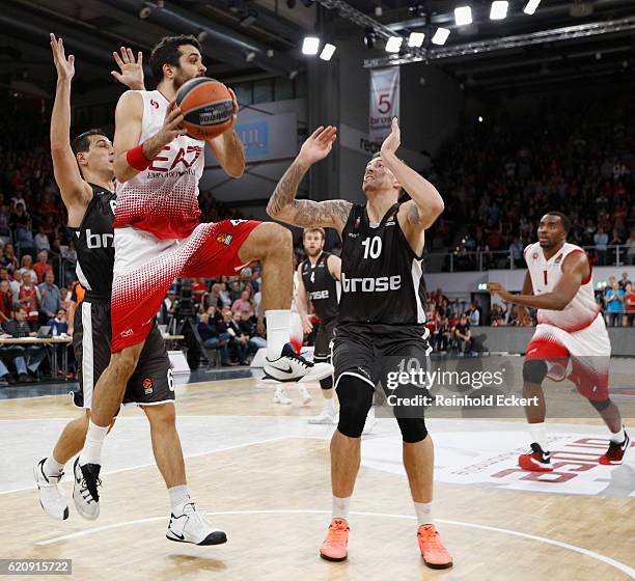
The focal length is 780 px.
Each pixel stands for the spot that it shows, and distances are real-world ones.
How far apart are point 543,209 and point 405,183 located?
79.9 ft

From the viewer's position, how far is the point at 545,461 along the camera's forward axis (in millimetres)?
5875

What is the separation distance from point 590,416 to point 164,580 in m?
6.98

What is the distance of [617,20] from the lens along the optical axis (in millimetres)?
19438

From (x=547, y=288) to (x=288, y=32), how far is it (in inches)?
634

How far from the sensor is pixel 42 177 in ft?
66.1

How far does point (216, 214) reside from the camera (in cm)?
2367

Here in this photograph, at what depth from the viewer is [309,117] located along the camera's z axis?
76.7 feet

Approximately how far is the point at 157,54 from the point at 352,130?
69.2 ft

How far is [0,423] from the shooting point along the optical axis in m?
8.38

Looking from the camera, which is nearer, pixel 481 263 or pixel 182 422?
pixel 182 422

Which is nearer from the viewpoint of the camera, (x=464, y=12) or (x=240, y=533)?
(x=240, y=533)

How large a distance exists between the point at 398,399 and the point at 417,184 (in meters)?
1.05

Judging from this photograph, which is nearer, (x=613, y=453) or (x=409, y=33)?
(x=613, y=453)

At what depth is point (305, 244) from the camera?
8297 millimetres

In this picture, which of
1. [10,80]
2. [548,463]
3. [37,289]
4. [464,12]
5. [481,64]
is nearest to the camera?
[548,463]

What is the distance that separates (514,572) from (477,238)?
79.1 ft

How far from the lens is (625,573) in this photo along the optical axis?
3.46 meters

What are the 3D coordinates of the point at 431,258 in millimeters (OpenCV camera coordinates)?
(3899, -1086, 26750)

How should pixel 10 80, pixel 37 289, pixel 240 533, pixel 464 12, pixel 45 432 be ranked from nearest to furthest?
1. pixel 240 533
2. pixel 45 432
3. pixel 37 289
4. pixel 464 12
5. pixel 10 80

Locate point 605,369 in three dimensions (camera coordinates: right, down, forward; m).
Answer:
(2.25, 0.62, 6.10)

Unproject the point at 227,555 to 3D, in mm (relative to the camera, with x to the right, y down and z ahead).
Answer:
(-435, 1283, 3773)

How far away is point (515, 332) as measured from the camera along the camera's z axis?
21.4m
